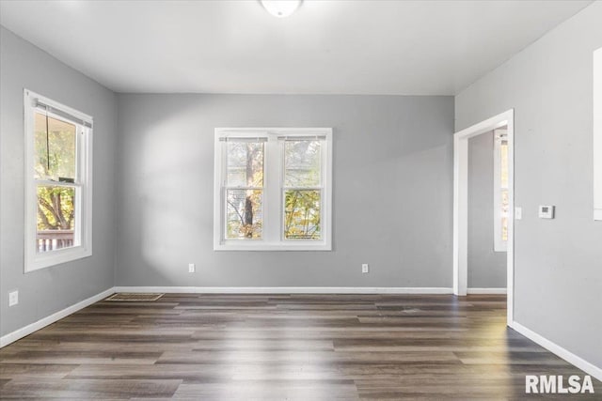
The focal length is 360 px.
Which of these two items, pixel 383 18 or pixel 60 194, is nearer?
pixel 383 18

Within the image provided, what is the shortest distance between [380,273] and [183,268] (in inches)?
104

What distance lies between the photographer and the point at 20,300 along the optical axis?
10.5 feet

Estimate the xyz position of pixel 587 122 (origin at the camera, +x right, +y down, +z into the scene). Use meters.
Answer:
(2.11, -0.58, 2.66)

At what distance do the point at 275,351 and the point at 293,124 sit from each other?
2.95m

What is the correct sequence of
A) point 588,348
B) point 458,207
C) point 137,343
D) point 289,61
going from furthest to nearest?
point 458,207
point 289,61
point 137,343
point 588,348

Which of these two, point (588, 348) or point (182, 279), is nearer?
point (588, 348)

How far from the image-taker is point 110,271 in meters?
4.77

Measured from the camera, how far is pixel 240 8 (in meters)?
2.70

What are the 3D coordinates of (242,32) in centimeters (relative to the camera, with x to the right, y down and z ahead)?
(-50, -143, 307)

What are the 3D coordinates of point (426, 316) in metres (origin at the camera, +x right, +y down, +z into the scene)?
(1.36, 1.26, 3.90)

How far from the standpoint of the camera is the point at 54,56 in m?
3.62

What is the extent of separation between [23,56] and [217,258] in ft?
9.67

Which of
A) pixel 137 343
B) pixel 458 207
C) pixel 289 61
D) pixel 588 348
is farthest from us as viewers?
pixel 458 207

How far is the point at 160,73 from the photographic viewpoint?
4.09 metres

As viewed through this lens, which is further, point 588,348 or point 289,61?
point 289,61

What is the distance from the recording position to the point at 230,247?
481 centimetres

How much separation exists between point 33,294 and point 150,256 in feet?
5.08

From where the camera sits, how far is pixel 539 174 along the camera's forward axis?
3.18 meters

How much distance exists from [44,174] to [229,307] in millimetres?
2352

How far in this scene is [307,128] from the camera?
4.83 meters

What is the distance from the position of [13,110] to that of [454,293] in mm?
5241

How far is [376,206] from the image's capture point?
4.86 m
